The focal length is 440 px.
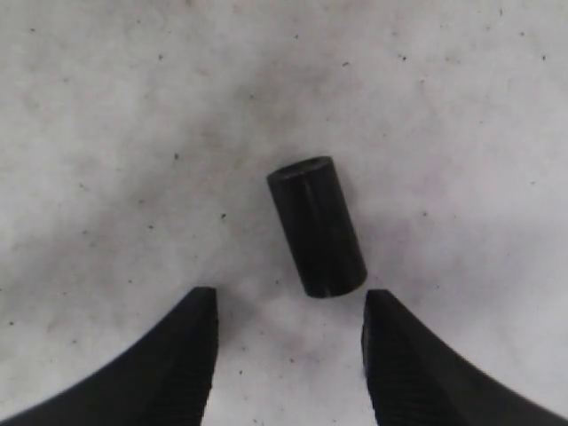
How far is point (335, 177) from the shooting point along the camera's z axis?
0.360 feet

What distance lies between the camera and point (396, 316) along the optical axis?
9.8 cm

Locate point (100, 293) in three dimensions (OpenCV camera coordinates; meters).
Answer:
(-0.049, 0.026, 0.117)

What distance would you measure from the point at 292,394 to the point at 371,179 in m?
0.068

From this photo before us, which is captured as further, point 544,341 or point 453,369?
point 544,341

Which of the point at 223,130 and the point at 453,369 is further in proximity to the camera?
the point at 223,130

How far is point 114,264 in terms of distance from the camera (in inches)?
4.59

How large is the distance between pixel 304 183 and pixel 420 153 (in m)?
0.039

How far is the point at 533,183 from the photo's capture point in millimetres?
132

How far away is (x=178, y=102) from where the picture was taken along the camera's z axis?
0.113 metres

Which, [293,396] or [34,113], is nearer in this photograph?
[34,113]

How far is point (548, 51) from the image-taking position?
126 mm

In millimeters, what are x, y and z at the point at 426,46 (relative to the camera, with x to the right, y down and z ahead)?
(39, -40, 120)

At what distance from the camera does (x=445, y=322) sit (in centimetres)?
13.5

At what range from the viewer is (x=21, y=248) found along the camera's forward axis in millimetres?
112

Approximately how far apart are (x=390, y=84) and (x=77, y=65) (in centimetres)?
8.0

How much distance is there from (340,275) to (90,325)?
0.068m
